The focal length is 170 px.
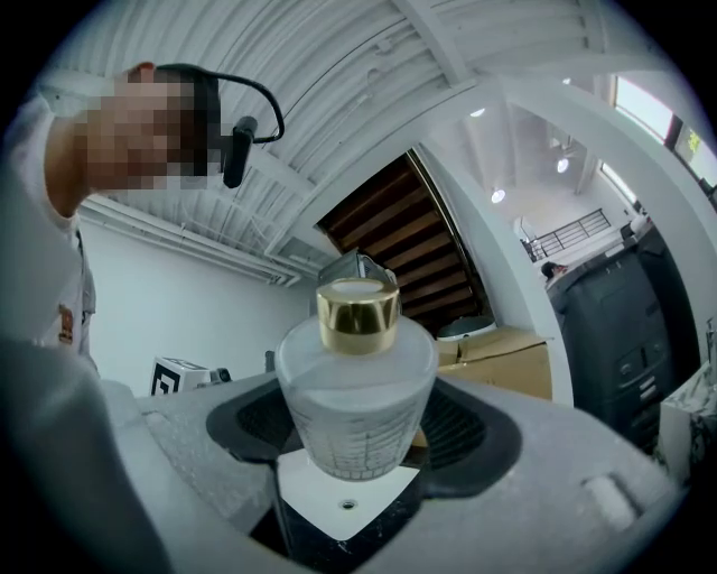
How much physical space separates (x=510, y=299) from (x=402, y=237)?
1.314 meters

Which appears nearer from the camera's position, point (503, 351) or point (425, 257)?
point (503, 351)

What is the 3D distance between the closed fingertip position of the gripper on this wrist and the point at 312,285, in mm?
3202

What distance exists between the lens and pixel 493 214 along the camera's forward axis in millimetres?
648

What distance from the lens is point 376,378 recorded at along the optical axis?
0.205 feet

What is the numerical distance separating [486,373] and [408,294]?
6.844 feet

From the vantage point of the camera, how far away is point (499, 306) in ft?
4.242

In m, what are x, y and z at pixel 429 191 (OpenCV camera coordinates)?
(0.681, -0.933, 1.472)

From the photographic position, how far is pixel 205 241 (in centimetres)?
170.5

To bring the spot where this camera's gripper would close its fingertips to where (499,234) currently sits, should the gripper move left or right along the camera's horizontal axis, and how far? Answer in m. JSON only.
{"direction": "right", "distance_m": 0.628}

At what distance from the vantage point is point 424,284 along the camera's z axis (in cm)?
225.2

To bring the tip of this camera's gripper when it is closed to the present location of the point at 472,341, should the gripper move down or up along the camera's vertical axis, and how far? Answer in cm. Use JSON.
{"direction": "down", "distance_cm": 21.5}

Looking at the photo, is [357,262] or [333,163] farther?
[333,163]

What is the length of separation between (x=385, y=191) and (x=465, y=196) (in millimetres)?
966

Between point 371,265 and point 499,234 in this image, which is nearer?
point 499,234

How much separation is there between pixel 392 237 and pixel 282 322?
2017mm

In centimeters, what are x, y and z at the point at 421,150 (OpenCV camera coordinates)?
(60.4, -133.0, 135.2)

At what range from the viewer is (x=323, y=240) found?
214.3cm

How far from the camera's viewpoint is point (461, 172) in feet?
2.671

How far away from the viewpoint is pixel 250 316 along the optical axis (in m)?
2.124

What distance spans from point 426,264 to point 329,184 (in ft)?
4.769

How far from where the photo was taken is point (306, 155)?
1.342 m

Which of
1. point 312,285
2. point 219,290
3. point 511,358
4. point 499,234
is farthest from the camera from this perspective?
point 312,285

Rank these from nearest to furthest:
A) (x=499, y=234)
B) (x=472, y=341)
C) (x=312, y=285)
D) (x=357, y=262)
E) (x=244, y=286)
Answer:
(x=499, y=234) < (x=472, y=341) < (x=357, y=262) < (x=244, y=286) < (x=312, y=285)

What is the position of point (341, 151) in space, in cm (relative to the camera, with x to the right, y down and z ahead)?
(-18.4, -127.6, 136.1)

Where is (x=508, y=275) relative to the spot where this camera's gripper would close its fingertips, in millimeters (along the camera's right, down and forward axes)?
(687, -102, 528)

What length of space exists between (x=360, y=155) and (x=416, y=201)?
710 millimetres
